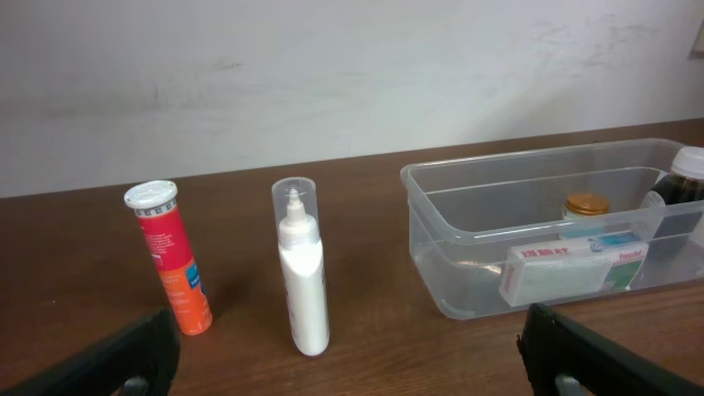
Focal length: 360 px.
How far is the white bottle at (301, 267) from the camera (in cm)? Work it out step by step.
Physical span ≈ 2.7 cm
Edge pixels: (283, 269), (322, 265)
Span in the image = sqrt((322 - 283)^2 + (269 - 265)^2) = 39 px
Distance = focal length * physical span / span in the image = 360 * 2.7 / 39 = 24.9 cm
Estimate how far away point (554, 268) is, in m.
0.29
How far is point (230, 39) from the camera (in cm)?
52.0
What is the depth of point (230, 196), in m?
0.54
